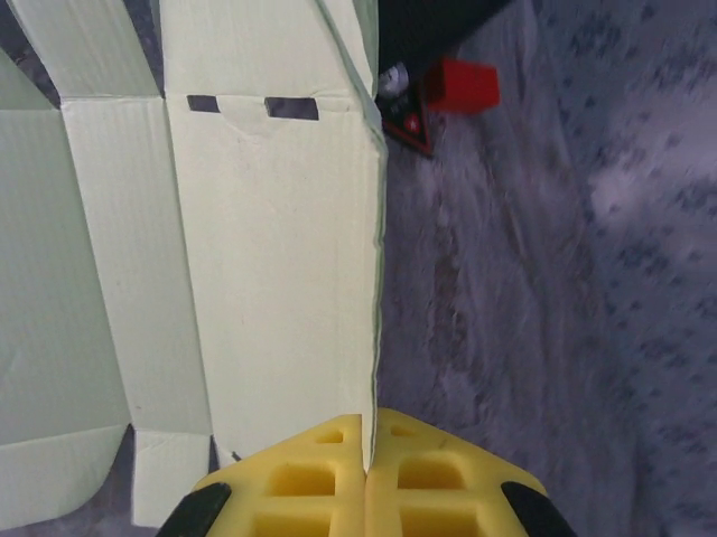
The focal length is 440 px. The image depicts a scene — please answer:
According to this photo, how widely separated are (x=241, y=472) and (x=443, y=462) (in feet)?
0.105

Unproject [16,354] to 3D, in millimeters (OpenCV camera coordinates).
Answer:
(-131, 32, 165)

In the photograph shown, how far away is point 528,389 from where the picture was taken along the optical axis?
1.344 feet

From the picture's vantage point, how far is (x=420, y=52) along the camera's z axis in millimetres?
256

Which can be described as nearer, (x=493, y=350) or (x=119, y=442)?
(x=119, y=442)

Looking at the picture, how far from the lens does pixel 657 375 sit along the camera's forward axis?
1.657 ft

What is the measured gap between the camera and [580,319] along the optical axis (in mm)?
459

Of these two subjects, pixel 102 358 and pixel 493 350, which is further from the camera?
pixel 493 350

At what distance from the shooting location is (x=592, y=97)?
1.452ft

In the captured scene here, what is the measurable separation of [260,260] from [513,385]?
1.099 ft

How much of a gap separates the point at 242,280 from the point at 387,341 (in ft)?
0.639

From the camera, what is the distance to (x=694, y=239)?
0.422 meters

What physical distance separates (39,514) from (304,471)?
0.659 ft

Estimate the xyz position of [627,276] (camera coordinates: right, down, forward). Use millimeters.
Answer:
(300, 9, 486)

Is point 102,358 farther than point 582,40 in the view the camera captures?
No

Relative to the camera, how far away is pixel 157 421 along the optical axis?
0.625ft

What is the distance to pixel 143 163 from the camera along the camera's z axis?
5.95 inches

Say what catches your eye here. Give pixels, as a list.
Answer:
- paper box (269, 257)
